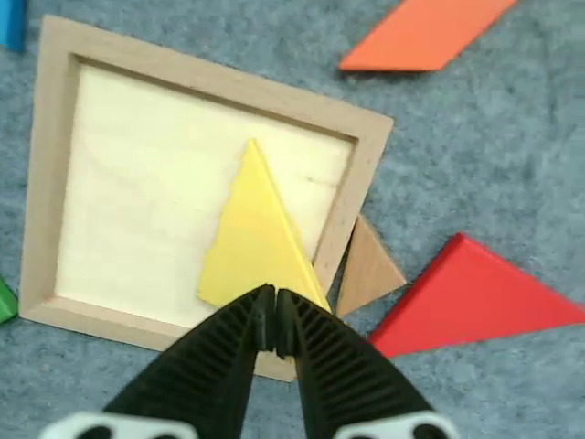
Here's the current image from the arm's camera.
Can you estimate how far the spot at pixel (372, 358) is from the yellow triangle seen at (251, 248)?

~7.7 centimeters

Which is at less depth: the orange parallelogram seen at (425, 32) or the tan triangle seen at (366, 270)?

the orange parallelogram

Farther one, the red triangle seen at (466, 294) or the spot at pixel (293, 386)?

the spot at pixel (293, 386)

From the camera's point of view, is the spot at pixel (372, 358) more than 5 centimeters away?

yes

Depth estimate for the spot at pixel (474, 226), please.

~16.4 centimeters

